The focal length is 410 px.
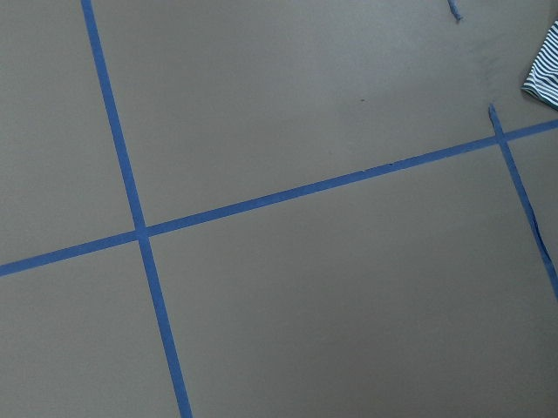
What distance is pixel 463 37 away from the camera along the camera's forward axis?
47.1cm

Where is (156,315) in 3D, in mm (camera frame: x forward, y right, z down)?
(382, -116, 98)

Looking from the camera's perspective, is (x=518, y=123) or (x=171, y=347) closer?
(x=171, y=347)

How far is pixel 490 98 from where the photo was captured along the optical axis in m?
0.461

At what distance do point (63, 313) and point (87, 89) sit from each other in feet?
0.723

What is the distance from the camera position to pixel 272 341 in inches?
15.35

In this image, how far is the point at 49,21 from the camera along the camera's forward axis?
416 mm

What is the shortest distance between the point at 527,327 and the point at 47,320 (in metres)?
0.473

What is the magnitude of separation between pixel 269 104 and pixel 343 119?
0.263 feet

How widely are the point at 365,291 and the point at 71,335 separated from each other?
0.282 m

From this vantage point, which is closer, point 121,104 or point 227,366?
point 227,366

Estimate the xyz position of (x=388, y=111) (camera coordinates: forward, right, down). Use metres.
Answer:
(0.444, 0.119, -0.109)

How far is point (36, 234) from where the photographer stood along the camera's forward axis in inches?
15.00

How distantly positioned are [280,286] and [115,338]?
16.0cm

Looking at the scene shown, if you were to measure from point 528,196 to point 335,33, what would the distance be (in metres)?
0.280

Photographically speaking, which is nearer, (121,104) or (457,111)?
(121,104)

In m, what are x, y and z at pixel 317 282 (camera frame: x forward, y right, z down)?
(0.404, 0.038, 0.071)

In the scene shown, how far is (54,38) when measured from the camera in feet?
1.357

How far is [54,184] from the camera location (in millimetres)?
390

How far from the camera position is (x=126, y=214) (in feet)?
1.292

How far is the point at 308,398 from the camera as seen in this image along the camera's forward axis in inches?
15.16

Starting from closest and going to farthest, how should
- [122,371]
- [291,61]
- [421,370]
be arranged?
[122,371], [421,370], [291,61]

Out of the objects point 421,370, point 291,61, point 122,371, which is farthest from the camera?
point 291,61
